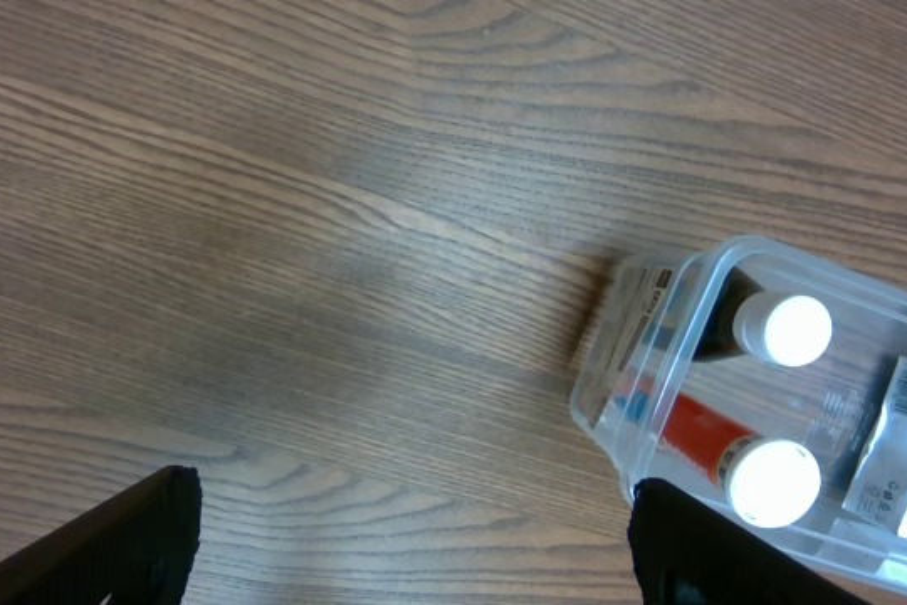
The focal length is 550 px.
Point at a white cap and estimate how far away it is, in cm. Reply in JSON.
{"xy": [783, 325], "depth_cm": 21.6}
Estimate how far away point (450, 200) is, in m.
0.309
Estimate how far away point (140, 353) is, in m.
0.300
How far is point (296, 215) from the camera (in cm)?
30.0
